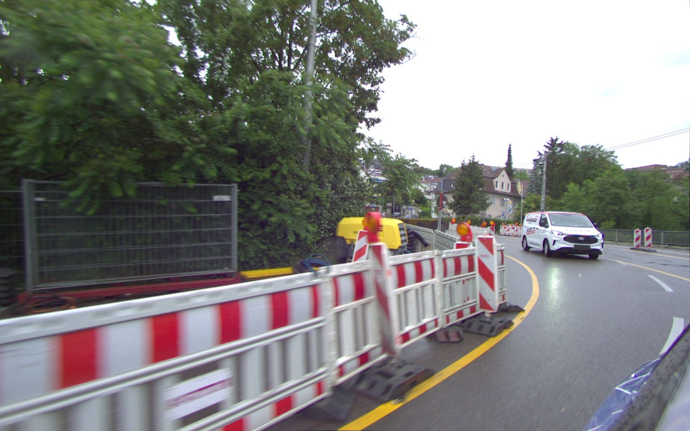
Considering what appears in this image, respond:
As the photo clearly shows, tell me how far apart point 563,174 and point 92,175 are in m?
76.0

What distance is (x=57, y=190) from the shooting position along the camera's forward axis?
6.30 m

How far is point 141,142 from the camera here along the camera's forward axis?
7.80m

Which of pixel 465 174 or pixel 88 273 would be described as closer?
pixel 88 273

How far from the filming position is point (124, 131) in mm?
6548

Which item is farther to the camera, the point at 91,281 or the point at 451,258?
the point at 91,281

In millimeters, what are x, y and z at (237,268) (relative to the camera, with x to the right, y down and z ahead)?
(-2421, 1288, 8407)

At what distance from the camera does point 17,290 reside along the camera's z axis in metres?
6.31

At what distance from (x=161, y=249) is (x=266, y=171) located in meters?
3.13

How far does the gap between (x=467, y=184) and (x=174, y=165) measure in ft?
190

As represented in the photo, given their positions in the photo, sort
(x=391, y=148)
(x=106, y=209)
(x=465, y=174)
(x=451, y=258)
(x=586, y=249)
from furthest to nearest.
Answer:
(x=465, y=174)
(x=586, y=249)
(x=391, y=148)
(x=106, y=209)
(x=451, y=258)

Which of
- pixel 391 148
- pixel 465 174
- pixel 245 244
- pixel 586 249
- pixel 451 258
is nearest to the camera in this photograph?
pixel 451 258

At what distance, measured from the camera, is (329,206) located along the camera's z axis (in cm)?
1065

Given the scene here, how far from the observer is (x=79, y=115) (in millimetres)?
6485

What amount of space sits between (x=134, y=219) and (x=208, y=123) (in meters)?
2.63

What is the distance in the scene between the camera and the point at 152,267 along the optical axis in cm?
780

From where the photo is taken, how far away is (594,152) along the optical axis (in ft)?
235

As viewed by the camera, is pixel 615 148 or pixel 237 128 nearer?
pixel 237 128

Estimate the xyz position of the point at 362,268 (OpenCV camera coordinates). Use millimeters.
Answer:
(590, 1499, 9736)

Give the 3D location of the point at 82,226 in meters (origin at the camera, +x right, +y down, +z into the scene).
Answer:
(-5.11, 0.29, 7.07)

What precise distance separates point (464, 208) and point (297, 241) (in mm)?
53877

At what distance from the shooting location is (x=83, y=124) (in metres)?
6.49

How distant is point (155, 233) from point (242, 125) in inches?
113
